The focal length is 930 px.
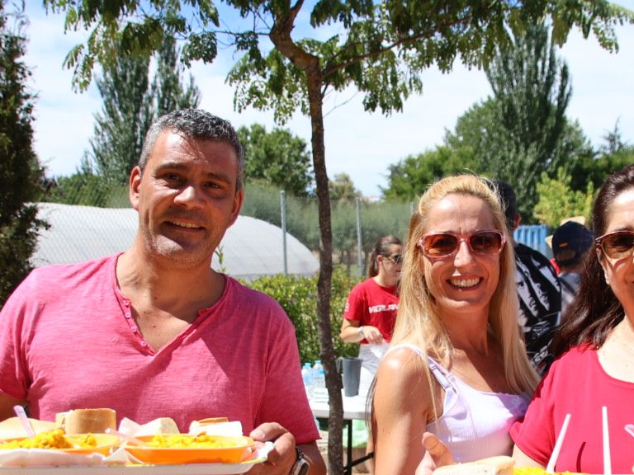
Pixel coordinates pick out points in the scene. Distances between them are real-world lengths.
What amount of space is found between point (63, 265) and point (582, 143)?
169 feet

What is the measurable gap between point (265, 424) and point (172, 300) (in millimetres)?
418

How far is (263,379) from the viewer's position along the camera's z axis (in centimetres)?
246

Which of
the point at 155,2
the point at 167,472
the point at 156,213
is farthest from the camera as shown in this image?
the point at 155,2

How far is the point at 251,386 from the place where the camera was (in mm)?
2405

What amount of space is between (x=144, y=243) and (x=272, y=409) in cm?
54

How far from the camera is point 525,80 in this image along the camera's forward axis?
4213 centimetres

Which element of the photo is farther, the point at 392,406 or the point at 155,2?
the point at 155,2

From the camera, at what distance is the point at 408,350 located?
2.39 m

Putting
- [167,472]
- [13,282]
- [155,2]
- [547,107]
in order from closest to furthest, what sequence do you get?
[167,472]
[155,2]
[13,282]
[547,107]

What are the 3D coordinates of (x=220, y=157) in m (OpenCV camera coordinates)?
(-0.24, -0.20, 2.43)

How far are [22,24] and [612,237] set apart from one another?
895cm

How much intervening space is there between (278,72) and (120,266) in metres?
4.39

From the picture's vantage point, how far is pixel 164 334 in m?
2.40

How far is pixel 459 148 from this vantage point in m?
72.3

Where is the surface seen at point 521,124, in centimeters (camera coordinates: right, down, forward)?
(939, -517, 4253)

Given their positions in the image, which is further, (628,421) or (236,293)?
(236,293)

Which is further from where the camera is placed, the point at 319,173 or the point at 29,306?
the point at 319,173

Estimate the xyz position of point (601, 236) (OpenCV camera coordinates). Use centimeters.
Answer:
(70, -1, 224)

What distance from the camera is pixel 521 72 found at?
42184 millimetres

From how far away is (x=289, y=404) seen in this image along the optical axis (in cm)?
247

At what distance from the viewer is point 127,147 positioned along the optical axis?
42.7 m

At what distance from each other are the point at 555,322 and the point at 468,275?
2.84 ft
